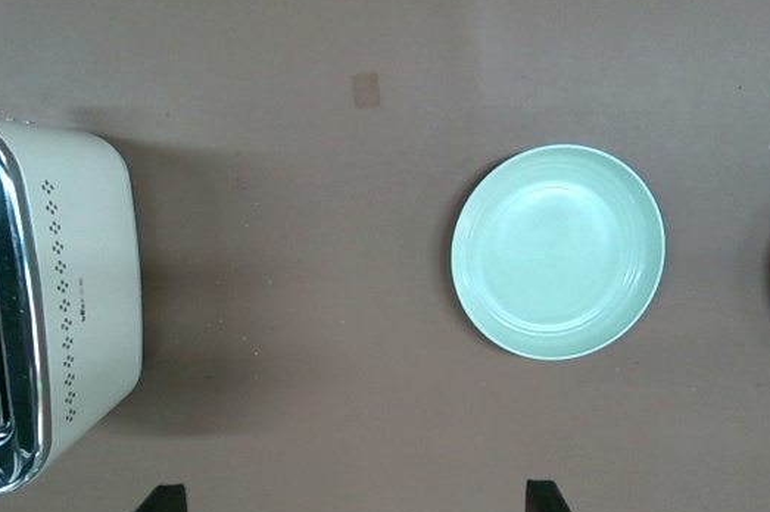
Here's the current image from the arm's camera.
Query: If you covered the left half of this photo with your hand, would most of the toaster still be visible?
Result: no
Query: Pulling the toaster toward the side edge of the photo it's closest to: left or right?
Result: left
